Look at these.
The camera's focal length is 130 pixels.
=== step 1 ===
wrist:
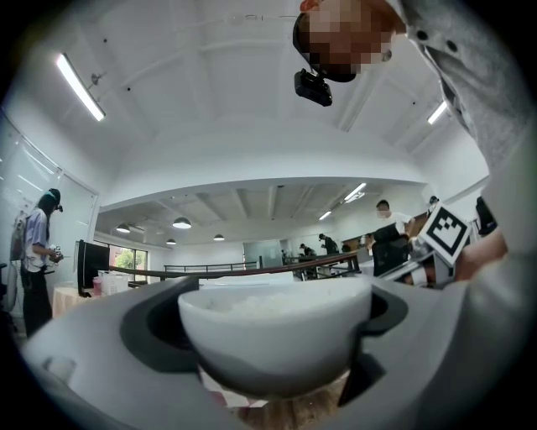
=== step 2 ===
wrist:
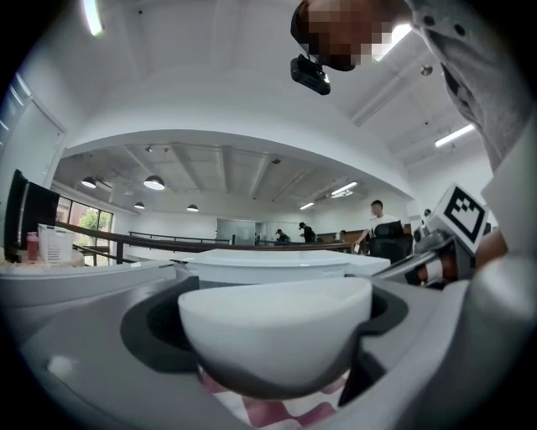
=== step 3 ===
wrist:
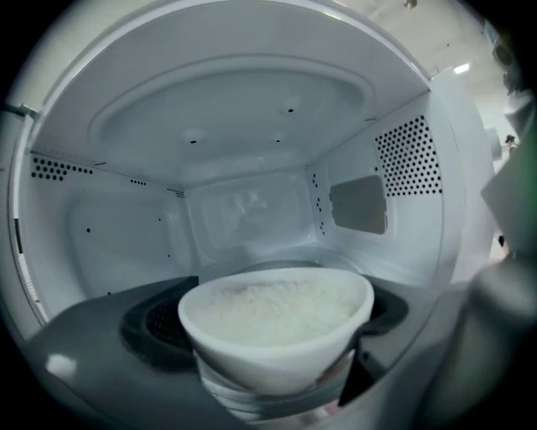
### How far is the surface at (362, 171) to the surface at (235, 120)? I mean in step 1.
approximately 2.55 m

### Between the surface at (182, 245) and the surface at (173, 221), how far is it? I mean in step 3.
approximately 0.05 m

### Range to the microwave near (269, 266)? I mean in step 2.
approximately 0.22 m

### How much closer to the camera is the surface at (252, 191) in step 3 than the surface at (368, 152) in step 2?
1.70 m

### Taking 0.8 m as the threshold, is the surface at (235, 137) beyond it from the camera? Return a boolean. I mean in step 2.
true

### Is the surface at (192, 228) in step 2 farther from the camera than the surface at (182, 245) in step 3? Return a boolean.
true

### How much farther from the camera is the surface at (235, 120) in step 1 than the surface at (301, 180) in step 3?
1.78 m

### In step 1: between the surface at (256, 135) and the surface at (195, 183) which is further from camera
the surface at (256, 135)

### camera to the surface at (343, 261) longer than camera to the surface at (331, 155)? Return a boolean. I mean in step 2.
false

